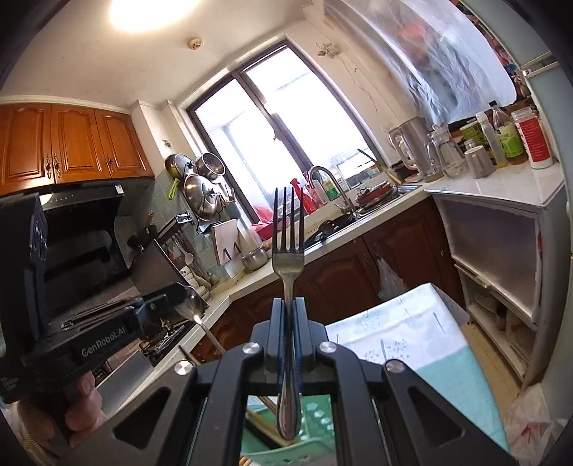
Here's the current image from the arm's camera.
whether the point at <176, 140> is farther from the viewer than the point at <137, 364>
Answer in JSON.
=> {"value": true}
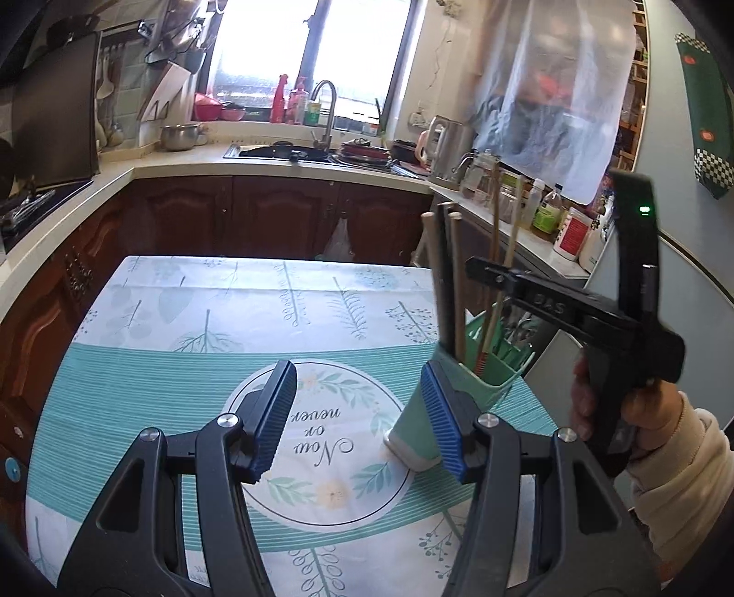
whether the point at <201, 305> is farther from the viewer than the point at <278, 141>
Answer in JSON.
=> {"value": false}
